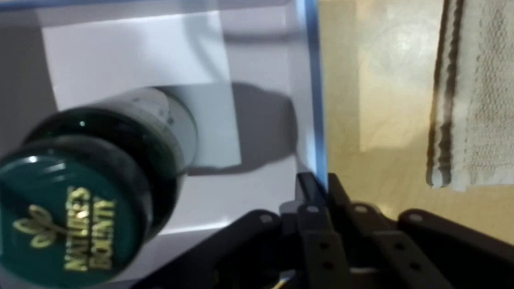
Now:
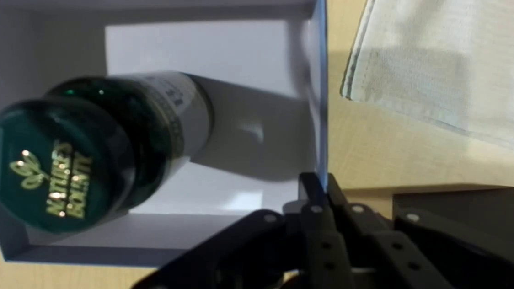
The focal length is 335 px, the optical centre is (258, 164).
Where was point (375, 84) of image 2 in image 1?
[481, 158]
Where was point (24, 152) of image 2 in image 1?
moved
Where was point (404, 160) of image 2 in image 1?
out of view
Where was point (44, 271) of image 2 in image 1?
out of view
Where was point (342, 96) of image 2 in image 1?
[433, 186]
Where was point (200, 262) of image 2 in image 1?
on the gripper
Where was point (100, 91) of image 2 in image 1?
moved
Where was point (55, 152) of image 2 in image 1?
moved
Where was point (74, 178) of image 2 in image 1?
moved
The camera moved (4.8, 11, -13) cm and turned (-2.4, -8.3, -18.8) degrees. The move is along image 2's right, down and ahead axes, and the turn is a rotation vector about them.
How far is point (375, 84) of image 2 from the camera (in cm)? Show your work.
Same point in image 1: (481, 158)
Lens distortion: small
Corrected for the turn = (481, 158) rotated by (2.4, 8.3, 18.8) degrees = (548, 232)
Disparity in x = 548 − 375 = 173 px
Pixels from centre = 548 − 258 = 290 px
Depth = (focal length × move right − pixels from centre × move ahead) ÷ disparity = (335 × 4.8 − 290 × (-13)) ÷ 173 = (1608 − (-3770)) ÷ 173 = 5378 ÷ 173 = 31.1 cm
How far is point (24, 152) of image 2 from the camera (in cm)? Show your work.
Same point in image 1: it moved, so can't triangulate
Estimated depth ≈ 9.4 cm
